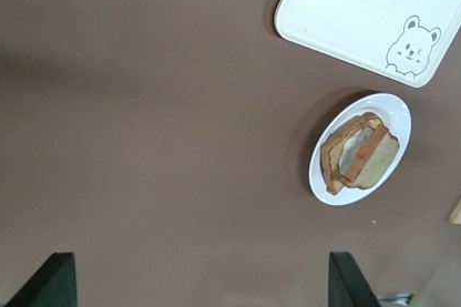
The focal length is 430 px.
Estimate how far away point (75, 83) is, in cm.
49.5
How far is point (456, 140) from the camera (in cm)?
93.6
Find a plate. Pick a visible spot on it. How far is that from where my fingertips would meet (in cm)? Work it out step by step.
Where the fingertips would meet: pixel (204, 261), depth ≈ 16.4 cm
Plate: pixel (386, 105), depth ≈ 73.6 cm
Forward = object depth - fingertip depth = 73.6 - 16.4 = 57.2 cm
Right of the fingertips ≈ 27.7 cm
Down from the fingertips ≈ -5.1 cm
Straight-line distance = √(forward² + right² + down²) = √(57.2² + 27.7² + (-5.1)²) = 63.8 cm
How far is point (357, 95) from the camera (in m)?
0.726
